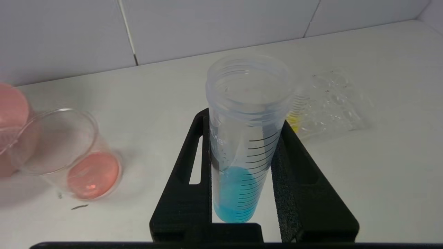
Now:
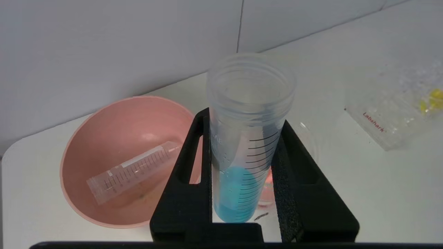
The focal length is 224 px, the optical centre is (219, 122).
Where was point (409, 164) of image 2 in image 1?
hidden
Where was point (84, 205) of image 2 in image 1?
out of view
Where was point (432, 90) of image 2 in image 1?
[307, 119]
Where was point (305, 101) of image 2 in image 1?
[180, 112]
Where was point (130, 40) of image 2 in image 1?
out of view
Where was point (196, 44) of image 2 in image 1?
[78, 45]
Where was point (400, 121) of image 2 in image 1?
hidden
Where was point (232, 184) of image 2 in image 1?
moved
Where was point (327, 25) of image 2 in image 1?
[239, 45]
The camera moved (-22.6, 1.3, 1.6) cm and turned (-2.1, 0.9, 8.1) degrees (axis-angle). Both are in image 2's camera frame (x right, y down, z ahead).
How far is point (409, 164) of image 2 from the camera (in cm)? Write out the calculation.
Match in image 1: hidden, so can't triangulate
Estimated depth ≈ 32.4 cm
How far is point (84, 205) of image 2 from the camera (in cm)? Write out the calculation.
Match in image 1: out of view, so can't triangulate
Estimated depth ≈ 21.5 cm
